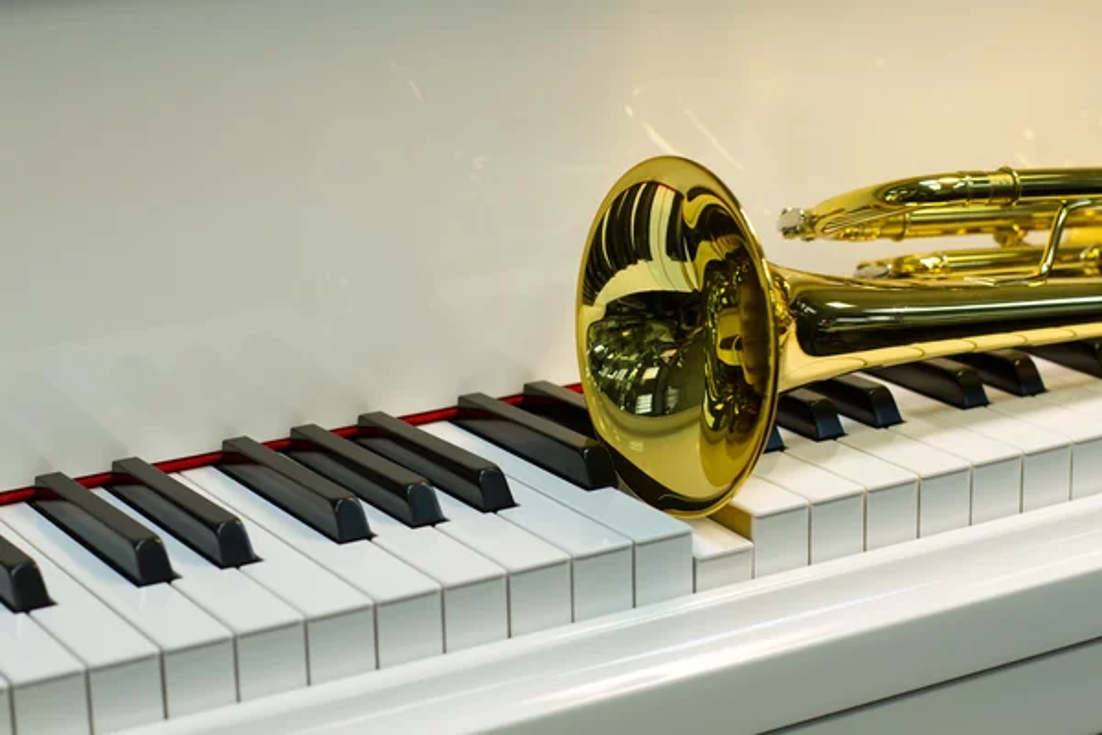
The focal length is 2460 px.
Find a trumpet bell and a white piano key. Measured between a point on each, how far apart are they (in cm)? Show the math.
Trumpet bell: at (676, 337), depth ≈ 88.3 cm
White piano key: at (608, 511), depth ≈ 82.9 cm
Gap across the image ≈ 6.5 cm
Depth gap = 88.3 - 82.9 = 5.4 cm
Distance = sqrt(gap across the image^2 + depth gap^2) = sqrt(6.5^2 + 5.4^2) = 8.5 cm
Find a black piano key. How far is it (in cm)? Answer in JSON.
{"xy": [539, 441], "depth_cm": 88.7}
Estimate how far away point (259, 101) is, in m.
0.890
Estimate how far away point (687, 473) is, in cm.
85.3
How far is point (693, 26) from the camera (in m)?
0.975
